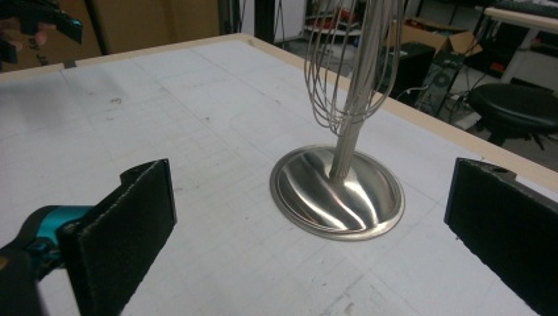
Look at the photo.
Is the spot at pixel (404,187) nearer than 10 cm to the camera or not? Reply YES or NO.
NO

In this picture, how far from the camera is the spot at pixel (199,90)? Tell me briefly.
48.8 cm, roughly.

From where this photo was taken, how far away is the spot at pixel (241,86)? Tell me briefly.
50.9 cm or so.

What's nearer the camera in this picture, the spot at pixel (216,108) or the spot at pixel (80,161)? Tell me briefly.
The spot at pixel (80,161) is closest.

